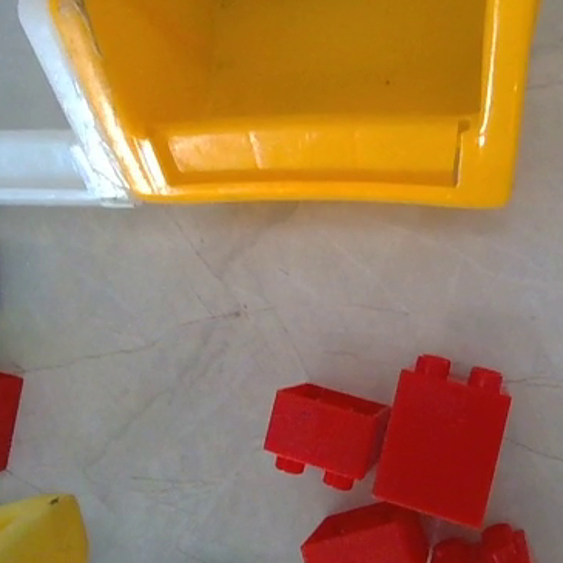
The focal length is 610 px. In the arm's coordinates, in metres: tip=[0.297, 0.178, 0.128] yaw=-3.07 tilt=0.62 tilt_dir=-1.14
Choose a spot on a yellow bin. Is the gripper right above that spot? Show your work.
Yellow bin: pixel (312, 155)
Where the gripper would land: (398, 450)
Offset right in the picture ≈ -0.022 m
Offset up in the picture ≈ 0.086 m
Picture right, in the arm's axes = (cos(yaw), sin(yaw)) = (cos(-3.07), sin(-3.07)) = (-0.997, -0.072)
Picture up, in the arm's axes = (-sin(yaw), cos(yaw)) = (0.072, -0.997)
Move = offset right × picture right + offset up × picture up = -0.022 × (-0.997, -0.072) + 0.086 × (0.072, -0.997) = (0.028, -0.084) m
Target = tip + move = (0.297, 0.178) + (0.028, -0.084) = (0.325, 0.094) m
Length of the move = √(0.028² + (-0.084)²) = 0.089 m
Lined up (within 0.02 m)? 0.089 ≥ 0.02, so no
